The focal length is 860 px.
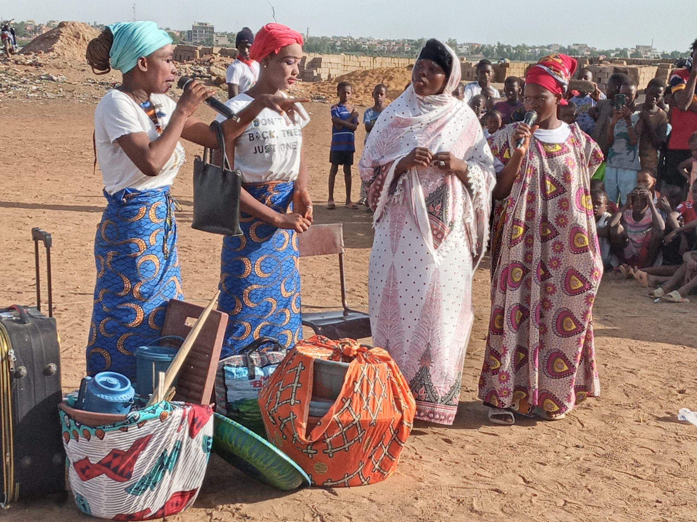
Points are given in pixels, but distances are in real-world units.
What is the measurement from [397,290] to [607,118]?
620 centimetres

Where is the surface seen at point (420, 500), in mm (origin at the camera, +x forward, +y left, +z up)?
(3864, -324, -1075)

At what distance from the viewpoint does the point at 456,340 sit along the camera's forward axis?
4677 millimetres

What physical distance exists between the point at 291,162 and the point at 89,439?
63.9 inches

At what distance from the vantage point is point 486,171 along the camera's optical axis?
4712 mm

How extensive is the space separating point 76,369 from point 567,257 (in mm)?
3057

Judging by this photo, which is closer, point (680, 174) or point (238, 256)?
point (238, 256)

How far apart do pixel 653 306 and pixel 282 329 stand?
443 centimetres

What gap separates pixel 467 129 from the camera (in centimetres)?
468

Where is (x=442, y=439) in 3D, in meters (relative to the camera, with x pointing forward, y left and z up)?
(4.61, -0.51, -0.96)

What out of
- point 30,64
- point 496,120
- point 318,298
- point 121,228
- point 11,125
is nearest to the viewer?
point 121,228

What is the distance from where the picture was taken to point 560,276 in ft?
15.7

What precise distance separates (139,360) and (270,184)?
1048 millimetres

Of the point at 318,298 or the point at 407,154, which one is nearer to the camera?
the point at 407,154

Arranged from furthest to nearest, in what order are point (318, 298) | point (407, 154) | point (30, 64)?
point (30, 64) → point (318, 298) → point (407, 154)

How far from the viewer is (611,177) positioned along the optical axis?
9.71m

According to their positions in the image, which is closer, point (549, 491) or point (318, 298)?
point (549, 491)

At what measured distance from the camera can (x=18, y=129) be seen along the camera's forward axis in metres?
17.9

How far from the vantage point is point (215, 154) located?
3988 mm

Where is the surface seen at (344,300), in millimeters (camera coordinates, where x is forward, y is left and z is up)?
(5598, 24, -255)

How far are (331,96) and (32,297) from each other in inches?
820

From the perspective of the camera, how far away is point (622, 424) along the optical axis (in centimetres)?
496

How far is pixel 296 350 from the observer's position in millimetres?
3880
